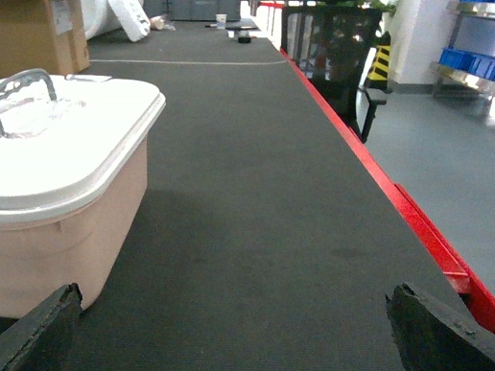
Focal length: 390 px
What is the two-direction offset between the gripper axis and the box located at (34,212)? 0.123 m to the left / 0.063 m down
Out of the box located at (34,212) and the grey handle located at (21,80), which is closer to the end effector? the box
